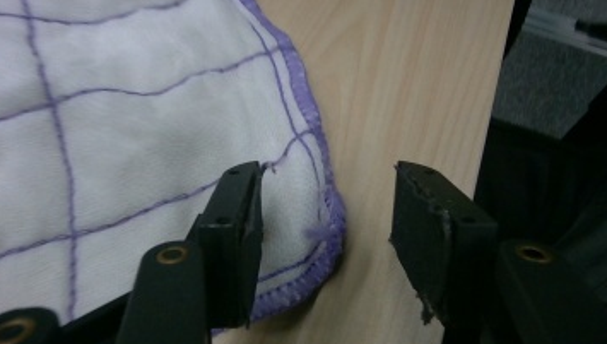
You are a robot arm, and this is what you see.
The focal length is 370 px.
**Question:** Locate the hemmed cloth and estimate the distance from the camera (m). Write NOT_FOUND for anything that's not in the picture.
**Answer:** (108,130), 0.133 m

**Question:** Tell me the distance from the viewpoint to the surface at (23,206). [m] Just the number.
**Answer:** 0.119

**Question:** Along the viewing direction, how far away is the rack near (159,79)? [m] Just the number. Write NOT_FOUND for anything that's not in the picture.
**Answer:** NOT_FOUND

**Question:** How far does the camera sit from the surface at (556,43)? [m] Just the number.
**Answer:** 1.100

